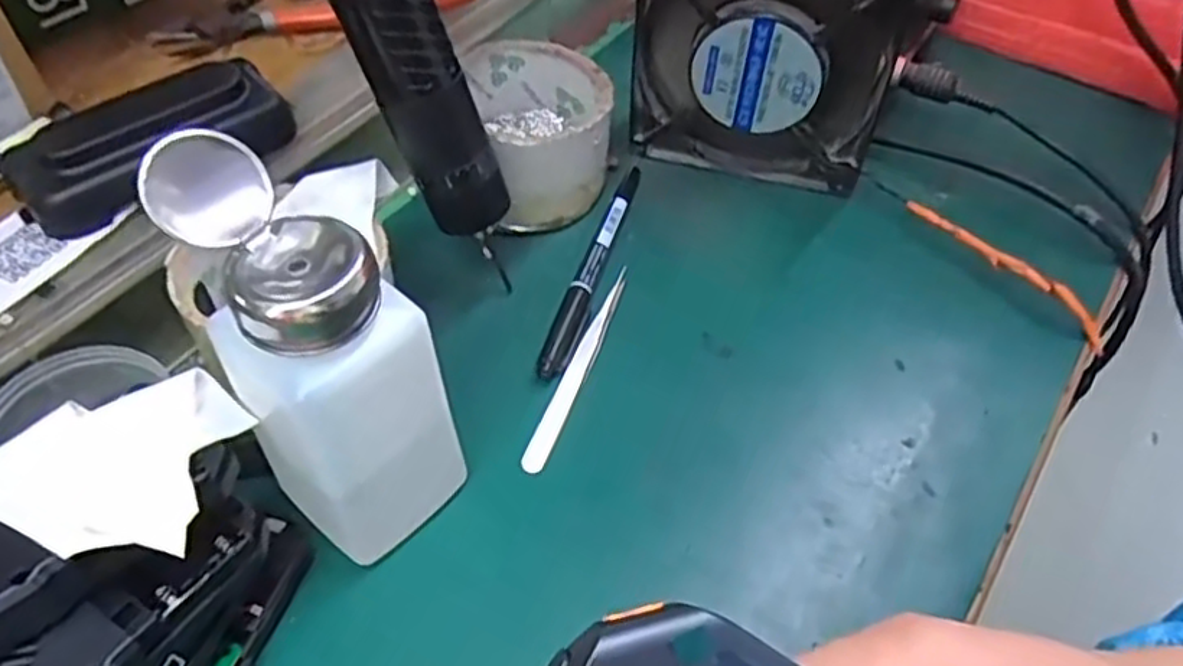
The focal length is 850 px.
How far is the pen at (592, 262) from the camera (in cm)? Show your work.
Opposite edges: (639, 169), (544, 380)
True span across the line of sight ≈ 10.8 cm
Span in pixels = sqrt((639 - 544)^2 + (380 - 169)^2) = 231 px
Distance = focal length * true span / span in pixels = 850 * 10.8 / 231 = 39.7 cm
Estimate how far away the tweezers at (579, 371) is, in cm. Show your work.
Opposite edges: (626, 270), (525, 473)
True span across the line of sight ≈ 9.7 cm
Span in pixels = sqrt((626 - 525)^2 + (473 - 270)^2) = 227 px
Distance = focal length * true span / span in pixels = 850 * 9.7 / 227 = 36.3 cm
